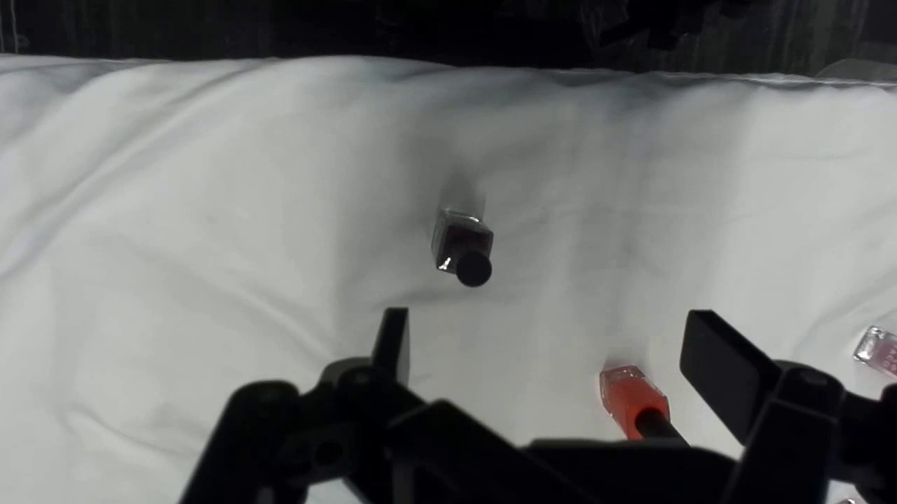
Let's figure out how wide the black cap is. In centimetres, please. Return JSON.
Answer: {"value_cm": 1.7}
Checking: how far is the small dark nail-polish bottle from my camera right now? In centimetres, please. Return JSON.
Answer: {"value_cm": 26.7}
From the camera, how far is the black cap? In centimetres, please. Return JSON.
Answer: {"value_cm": 24.1}
